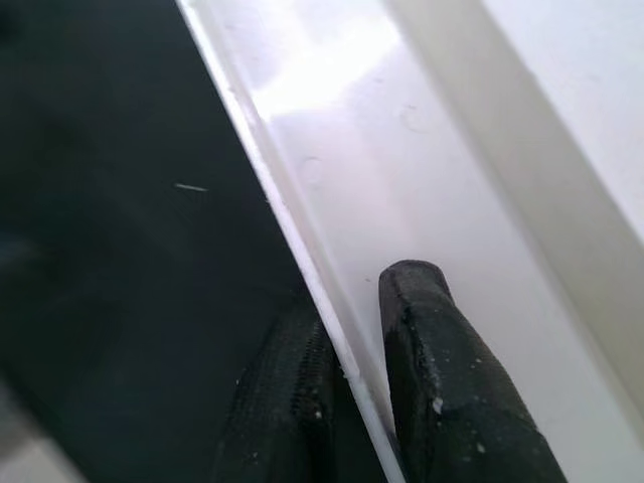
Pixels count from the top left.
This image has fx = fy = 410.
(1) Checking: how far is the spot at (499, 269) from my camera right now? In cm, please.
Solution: 12.6 centimeters.
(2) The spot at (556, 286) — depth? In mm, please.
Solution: 125 millimeters.
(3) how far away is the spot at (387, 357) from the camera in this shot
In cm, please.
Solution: 7.5 centimeters.
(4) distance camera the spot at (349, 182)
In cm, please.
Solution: 13.1 centimeters.
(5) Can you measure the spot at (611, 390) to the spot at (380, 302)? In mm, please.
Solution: 85 millimeters.
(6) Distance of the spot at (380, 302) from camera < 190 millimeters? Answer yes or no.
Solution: Yes.
